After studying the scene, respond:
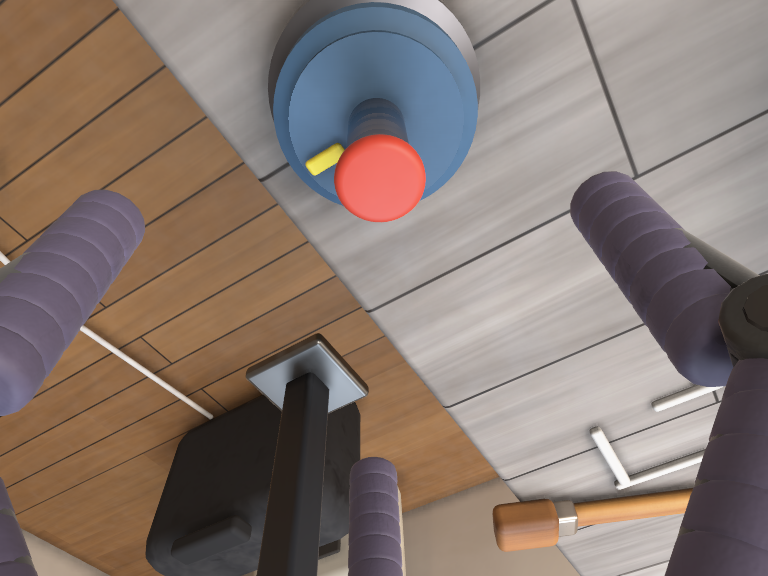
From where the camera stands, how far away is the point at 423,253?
0.36m

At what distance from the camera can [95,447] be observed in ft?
5.27

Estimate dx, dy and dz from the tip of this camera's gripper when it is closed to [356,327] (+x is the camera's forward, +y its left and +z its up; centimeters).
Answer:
(124.1, 6.4, -9.3)

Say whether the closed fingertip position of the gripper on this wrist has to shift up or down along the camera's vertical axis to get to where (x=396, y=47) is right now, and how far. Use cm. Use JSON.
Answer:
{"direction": "up", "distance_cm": 10.8}

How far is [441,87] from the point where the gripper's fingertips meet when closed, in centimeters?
14.9

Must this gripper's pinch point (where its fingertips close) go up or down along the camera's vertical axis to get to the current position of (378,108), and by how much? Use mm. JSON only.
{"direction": "up", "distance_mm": 82}

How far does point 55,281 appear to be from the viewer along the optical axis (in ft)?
0.28

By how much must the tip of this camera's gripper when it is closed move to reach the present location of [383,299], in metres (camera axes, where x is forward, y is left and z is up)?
(0.254, -0.004, -0.001)

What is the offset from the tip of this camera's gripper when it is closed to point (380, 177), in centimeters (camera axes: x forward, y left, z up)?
(6.8, -0.3, 4.7)

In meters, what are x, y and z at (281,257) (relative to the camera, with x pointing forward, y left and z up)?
(1.243, 0.233, 0.069)

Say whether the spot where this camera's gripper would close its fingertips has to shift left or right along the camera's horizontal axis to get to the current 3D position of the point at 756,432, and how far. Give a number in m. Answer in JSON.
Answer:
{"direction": "right", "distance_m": 0.045}

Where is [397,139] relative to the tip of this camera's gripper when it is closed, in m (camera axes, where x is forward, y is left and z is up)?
(0.064, -0.009, 0.059)

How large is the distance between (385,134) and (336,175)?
0.095ft

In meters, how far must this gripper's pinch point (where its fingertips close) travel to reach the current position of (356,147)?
0.08

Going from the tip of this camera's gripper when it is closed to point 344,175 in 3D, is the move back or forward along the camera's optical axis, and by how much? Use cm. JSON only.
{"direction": "forward", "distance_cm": 6.8}

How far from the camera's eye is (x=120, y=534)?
1875 mm

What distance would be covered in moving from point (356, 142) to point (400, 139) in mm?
16

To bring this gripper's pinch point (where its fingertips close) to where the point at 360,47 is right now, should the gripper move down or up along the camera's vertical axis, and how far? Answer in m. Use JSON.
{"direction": "up", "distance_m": 0.108}

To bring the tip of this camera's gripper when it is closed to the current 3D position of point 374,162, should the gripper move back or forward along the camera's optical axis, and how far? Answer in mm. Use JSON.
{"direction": "forward", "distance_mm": 65}

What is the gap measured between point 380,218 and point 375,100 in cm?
6.4
